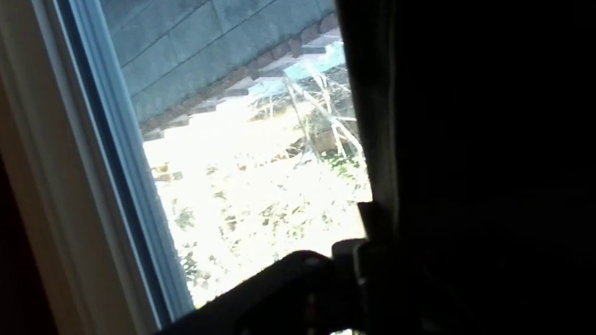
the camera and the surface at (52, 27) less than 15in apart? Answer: no
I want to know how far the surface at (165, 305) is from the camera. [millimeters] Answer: It's 532mm away.
